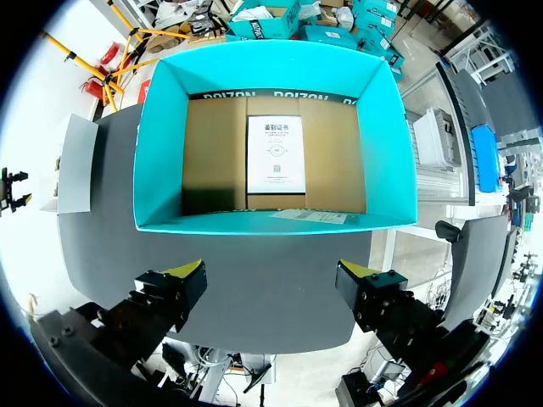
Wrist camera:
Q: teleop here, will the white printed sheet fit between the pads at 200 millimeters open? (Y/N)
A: Y
